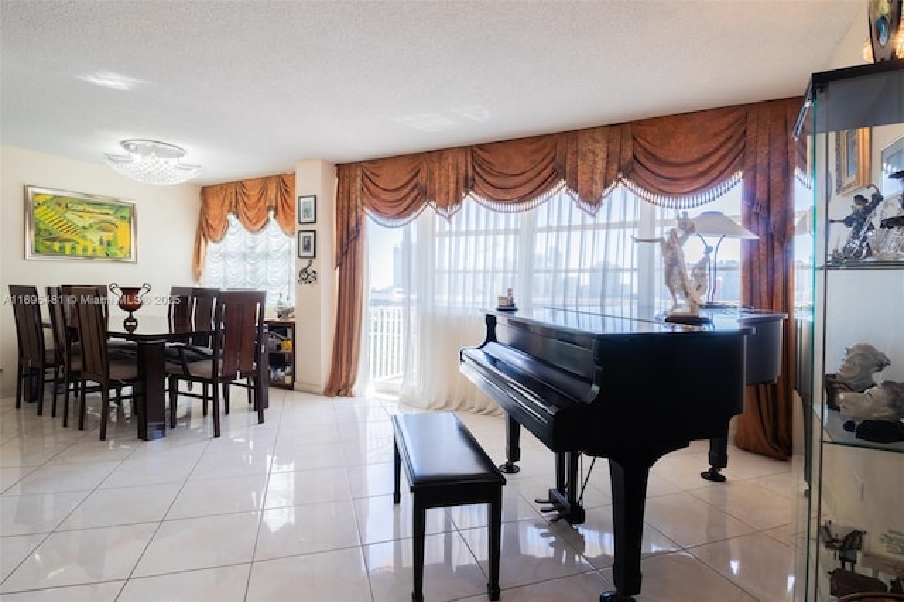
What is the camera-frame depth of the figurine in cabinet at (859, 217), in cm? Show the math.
Edges: (869, 185), (847, 259)
True size across the view: about 25.1 cm
Size in the image = sqrt((869 - 847)^2 + (259 - 185)^2) = 77 px
Focal length: about 450 px
Depth = focal length * true size / size in the image = 450 * 25.1 / 77 = 146.7 cm
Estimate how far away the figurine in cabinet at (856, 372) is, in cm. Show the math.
Edges: (874, 347), (828, 407)
True size across the view: about 25.0 cm
Size in the image = sqrt((874 - 828)^2 + (407 - 347)^2) = 76 px
Depth = focal length * true size / size in the image = 450 * 25.0 / 76 = 148.0 cm
